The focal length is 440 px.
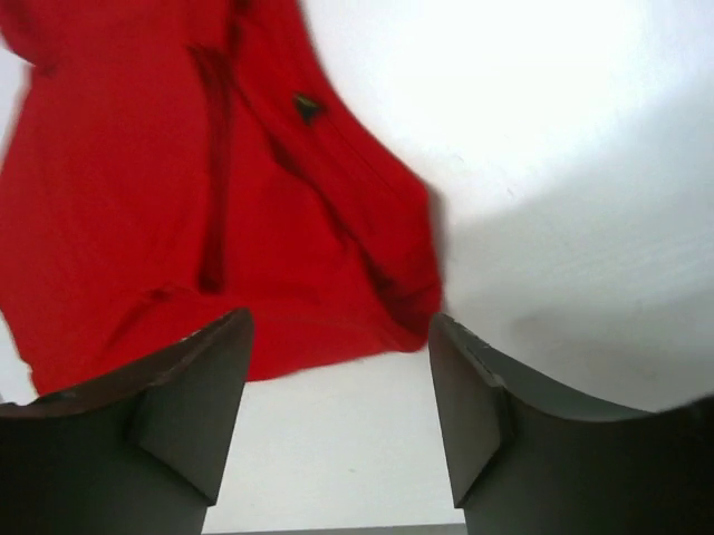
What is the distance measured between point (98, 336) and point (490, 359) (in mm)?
463

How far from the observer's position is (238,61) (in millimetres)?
246

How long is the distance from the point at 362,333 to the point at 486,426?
0.520ft

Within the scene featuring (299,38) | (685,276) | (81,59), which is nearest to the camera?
(685,276)

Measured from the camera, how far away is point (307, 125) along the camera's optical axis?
0.754ft

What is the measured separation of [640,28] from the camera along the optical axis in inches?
5.65

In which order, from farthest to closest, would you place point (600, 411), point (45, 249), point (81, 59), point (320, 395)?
point (45, 249), point (81, 59), point (320, 395), point (600, 411)

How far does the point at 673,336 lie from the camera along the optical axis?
6.34 inches

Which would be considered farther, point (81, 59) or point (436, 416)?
point (81, 59)

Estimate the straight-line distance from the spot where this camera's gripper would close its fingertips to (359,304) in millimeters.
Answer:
83

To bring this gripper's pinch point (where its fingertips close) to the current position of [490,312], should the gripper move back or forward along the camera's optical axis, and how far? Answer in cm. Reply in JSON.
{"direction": "forward", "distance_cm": 5.0}

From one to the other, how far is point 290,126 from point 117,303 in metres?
0.28

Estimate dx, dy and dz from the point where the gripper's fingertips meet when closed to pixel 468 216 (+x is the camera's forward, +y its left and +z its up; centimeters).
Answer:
(4.5, -5.6, 4.2)

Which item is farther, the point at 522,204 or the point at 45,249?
the point at 45,249

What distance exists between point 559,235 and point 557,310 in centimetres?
3.2

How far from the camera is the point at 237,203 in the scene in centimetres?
27.5

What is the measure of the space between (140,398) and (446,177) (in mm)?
157

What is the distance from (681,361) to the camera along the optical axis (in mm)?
161

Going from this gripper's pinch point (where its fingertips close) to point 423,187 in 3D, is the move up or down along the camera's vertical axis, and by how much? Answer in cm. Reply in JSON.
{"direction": "up", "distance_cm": 5.7}

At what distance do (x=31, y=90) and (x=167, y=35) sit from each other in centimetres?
21.5

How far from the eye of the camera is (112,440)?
66 millimetres

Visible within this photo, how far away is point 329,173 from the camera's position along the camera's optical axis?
0.753 feet

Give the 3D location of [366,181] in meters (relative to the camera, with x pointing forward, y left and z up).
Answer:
(0.219, -0.005, 0.047)

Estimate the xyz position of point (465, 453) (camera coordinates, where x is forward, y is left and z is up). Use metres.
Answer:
(0.102, -0.025, -0.042)

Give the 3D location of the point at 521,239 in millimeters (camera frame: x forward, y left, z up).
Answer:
(184, -69, 15)

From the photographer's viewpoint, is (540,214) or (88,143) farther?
(88,143)

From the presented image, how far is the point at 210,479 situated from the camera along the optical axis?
0.11 metres
